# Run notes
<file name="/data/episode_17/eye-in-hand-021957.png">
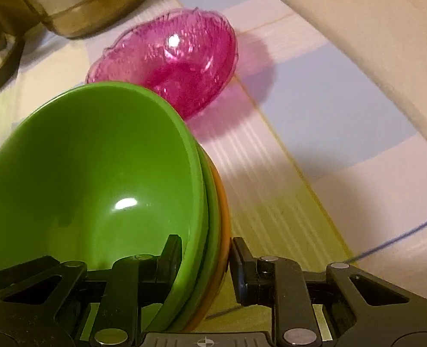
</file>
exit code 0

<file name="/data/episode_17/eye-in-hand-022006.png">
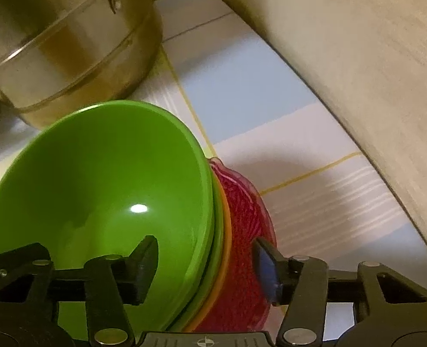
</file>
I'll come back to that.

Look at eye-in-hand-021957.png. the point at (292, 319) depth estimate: 6.5 cm
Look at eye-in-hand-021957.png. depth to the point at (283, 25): 38.1 cm
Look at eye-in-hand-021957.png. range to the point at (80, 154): 17.9 cm
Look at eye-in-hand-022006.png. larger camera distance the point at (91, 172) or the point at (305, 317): The point at (91, 172)
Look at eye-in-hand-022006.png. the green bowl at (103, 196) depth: 21.4 cm
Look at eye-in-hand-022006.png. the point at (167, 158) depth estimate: 17.5 cm
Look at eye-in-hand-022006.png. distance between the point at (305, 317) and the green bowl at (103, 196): 17.8 cm
